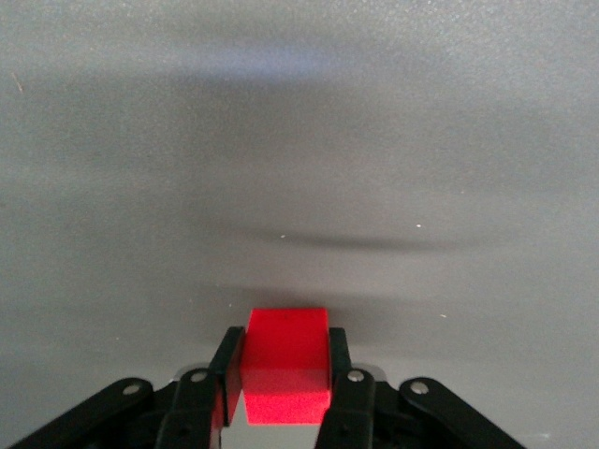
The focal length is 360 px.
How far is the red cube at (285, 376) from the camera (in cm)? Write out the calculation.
Actual size ≈ 4.7 cm
Edges: (285, 309), (285, 425)
Size in pixels = 425 - 309 = 116 px
Distance = focal length · actual size / size in pixels = 360 · 4.7 / 116 = 14.6 cm
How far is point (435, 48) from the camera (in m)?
0.117
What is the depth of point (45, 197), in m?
0.142
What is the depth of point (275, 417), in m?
0.146
